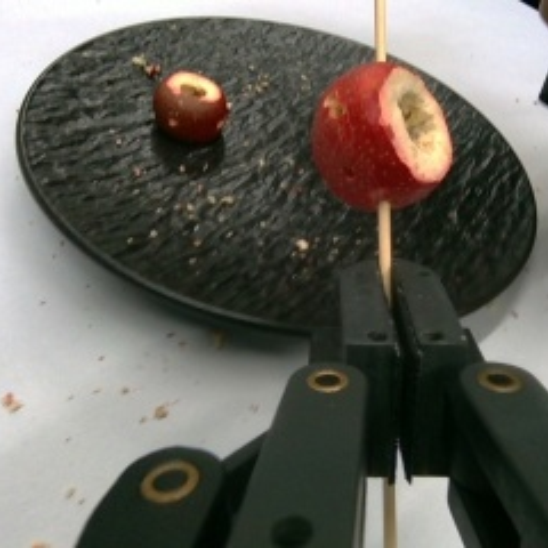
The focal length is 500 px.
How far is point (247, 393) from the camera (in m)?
0.149
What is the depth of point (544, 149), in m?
0.300
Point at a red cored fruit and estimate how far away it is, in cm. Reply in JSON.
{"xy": [382, 138], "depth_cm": 8.3}
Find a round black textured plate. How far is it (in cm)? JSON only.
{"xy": [213, 222], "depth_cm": 17.7}
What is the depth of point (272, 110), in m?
0.240
